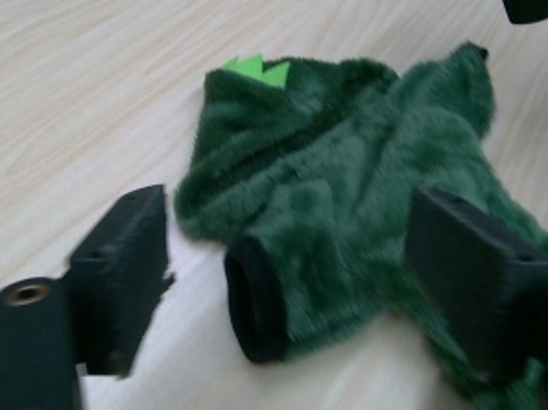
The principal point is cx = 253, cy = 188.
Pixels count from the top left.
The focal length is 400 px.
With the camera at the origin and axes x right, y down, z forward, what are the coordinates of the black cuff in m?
0.002, 0.043, 0.150
